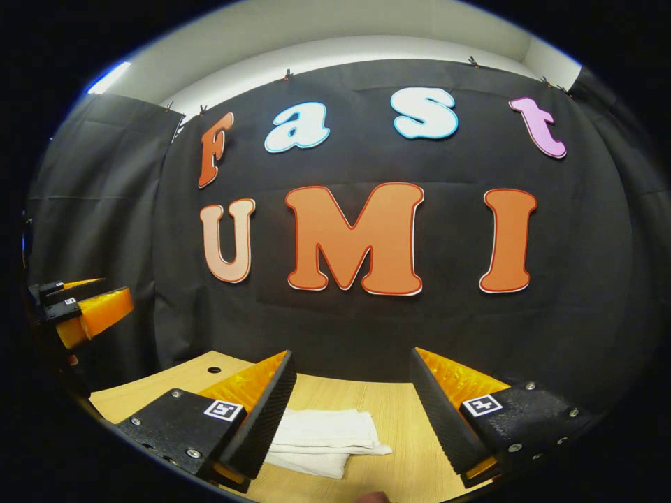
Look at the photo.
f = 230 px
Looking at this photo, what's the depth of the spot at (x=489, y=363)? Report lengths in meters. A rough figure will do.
0.44 meters.
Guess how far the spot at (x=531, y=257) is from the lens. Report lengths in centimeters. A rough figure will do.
41 centimeters.
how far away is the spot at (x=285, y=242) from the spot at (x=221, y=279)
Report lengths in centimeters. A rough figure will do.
30 centimeters.
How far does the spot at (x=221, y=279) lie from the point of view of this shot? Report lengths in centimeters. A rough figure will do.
70 centimeters.
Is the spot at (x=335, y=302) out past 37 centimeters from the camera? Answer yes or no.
Yes.
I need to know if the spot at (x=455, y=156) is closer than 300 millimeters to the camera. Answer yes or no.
No.
